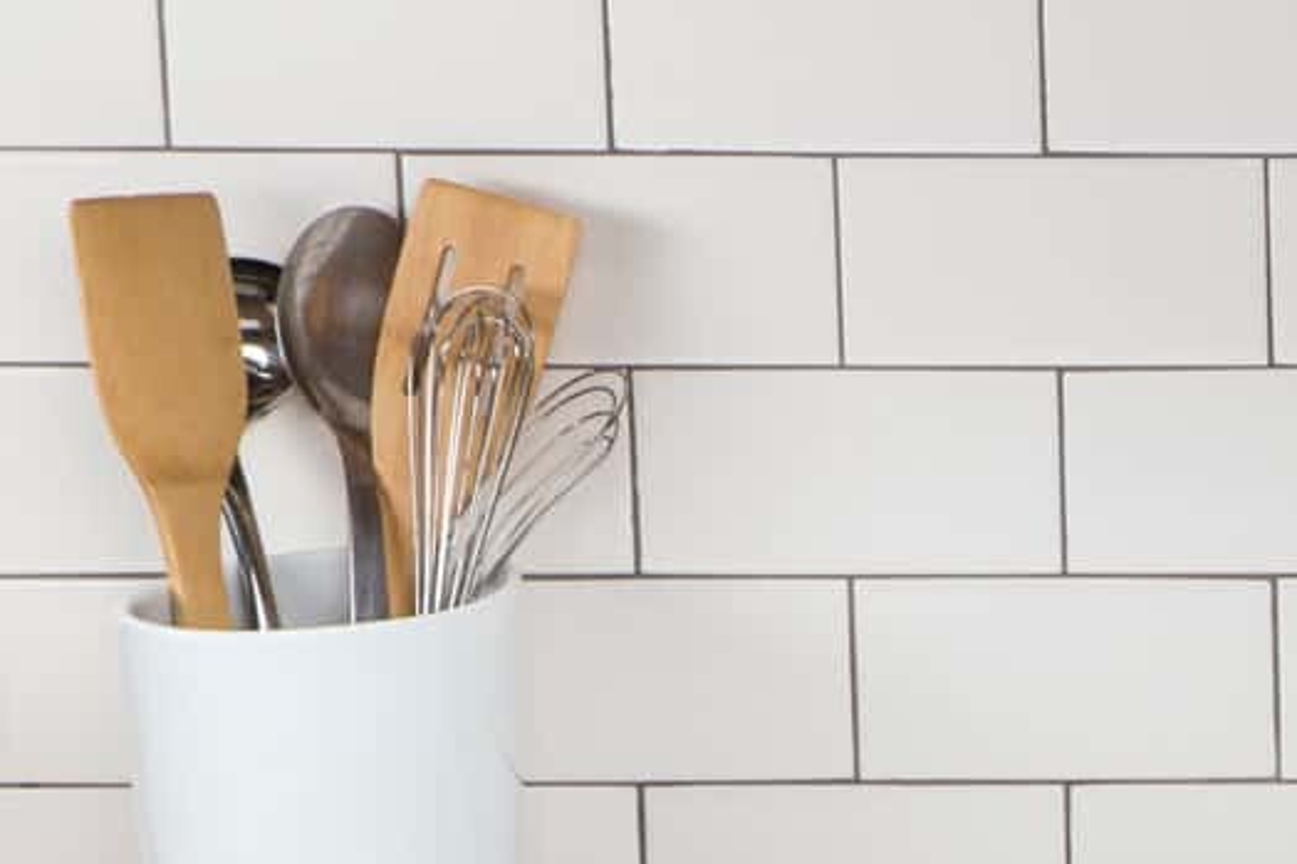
With the gripper opened to 0.06 metres, will the wooden spatula at pixel (167,372) fit between the fingers? yes
Need depth of the white utensil holder at pixel (330,852) from the camera. Answer in meters. 1.36 metres
Need depth of the wooden spatula at pixel (167,372) from the camera. Answer in meters. 1.38 metres
How far is it from the white utensil holder at pixel (330,852) over to the wire whisk at pixel (491,436)? Answer in meters. 0.15 metres
